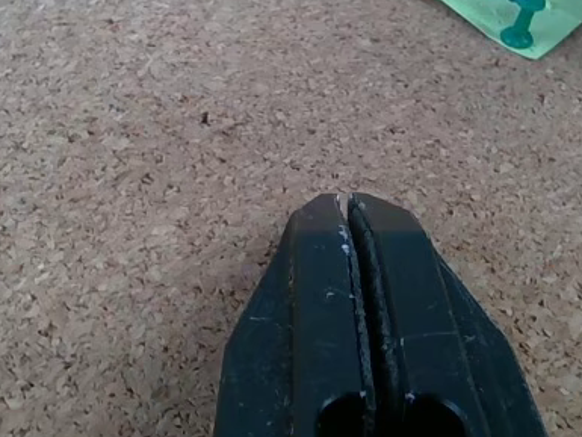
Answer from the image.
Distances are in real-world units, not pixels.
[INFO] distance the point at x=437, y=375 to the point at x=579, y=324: 53mm.
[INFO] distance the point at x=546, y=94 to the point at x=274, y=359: 102mm.
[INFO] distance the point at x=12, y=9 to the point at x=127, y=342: 90mm.
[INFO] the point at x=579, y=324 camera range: 103mm.
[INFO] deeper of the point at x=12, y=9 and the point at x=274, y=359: The point at x=12, y=9.
